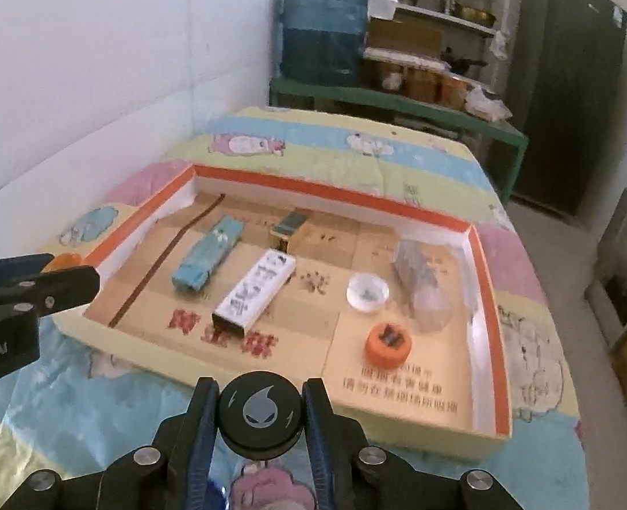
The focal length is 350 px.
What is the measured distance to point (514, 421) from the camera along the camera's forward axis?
0.633ft

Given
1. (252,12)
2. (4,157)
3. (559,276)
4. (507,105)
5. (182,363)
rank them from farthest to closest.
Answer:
1. (507,105)
2. (559,276)
3. (252,12)
4. (4,157)
5. (182,363)

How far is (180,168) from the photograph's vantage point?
1.391 feet

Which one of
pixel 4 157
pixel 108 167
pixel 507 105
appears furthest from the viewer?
pixel 507 105

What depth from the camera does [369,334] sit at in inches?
8.81

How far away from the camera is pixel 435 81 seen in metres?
0.964

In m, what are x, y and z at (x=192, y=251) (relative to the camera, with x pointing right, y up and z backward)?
(-0.092, 0.004, -0.261)

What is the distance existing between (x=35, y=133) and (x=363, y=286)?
32.7 centimetres

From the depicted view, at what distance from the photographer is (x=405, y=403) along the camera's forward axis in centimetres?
19.9

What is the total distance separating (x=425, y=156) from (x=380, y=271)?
1.196ft

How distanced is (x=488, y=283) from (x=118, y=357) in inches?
10.63

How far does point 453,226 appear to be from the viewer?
333 mm

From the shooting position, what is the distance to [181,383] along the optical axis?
18.6 centimetres

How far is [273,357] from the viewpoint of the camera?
0.214m

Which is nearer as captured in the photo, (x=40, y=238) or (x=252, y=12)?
(x=40, y=238)

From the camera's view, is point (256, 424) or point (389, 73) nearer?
point (256, 424)

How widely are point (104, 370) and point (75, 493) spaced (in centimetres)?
15.4

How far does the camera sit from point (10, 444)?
12.8 cm

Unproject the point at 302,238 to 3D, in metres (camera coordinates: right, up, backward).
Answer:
(-0.009, 0.014, -0.308)

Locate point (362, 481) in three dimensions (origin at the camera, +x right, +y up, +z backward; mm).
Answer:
(13, -50, -67)

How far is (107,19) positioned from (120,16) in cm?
2.6

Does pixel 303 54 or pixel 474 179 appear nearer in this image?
pixel 474 179

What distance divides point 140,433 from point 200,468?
0.118 metres
